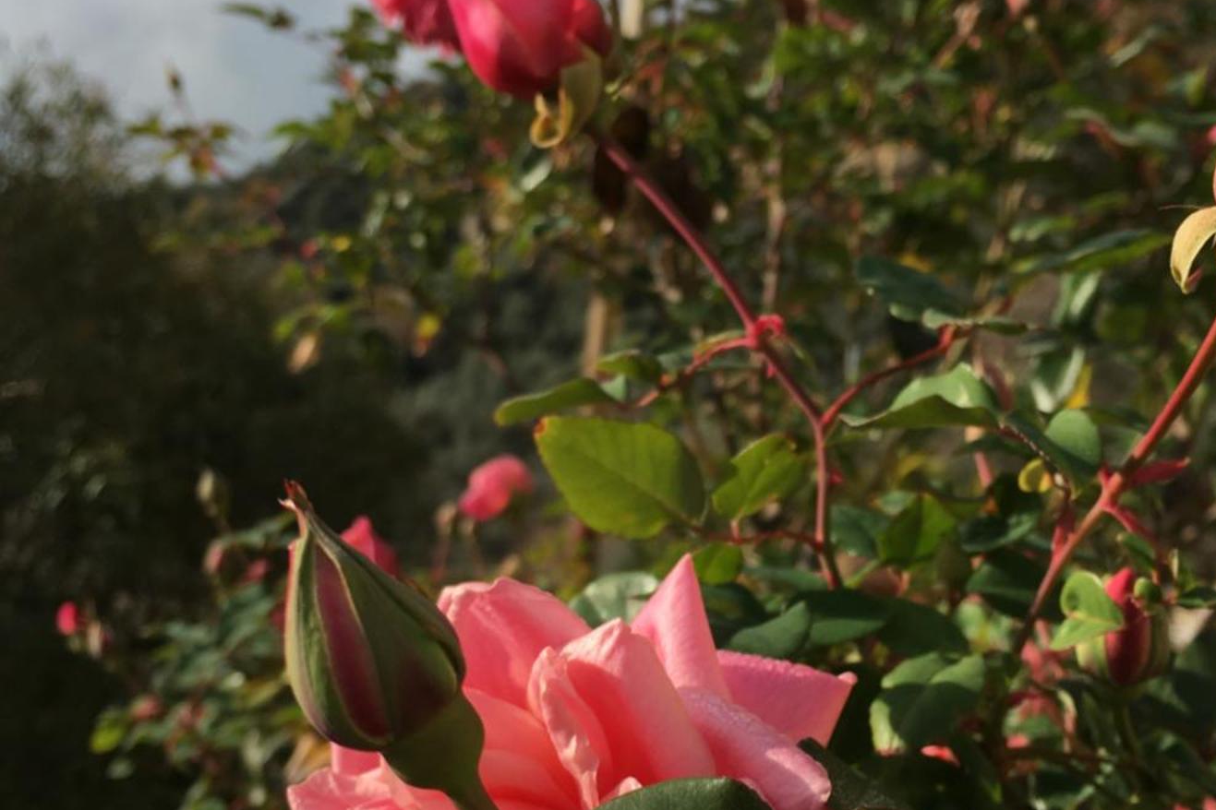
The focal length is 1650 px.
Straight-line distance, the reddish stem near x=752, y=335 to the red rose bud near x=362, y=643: 139 mm.
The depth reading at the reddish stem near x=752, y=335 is 310 mm.
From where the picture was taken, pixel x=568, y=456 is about 296 mm away.
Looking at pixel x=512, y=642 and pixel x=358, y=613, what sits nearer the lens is pixel x=358, y=613.
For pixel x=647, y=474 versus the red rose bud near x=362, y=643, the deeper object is pixel x=647, y=474.
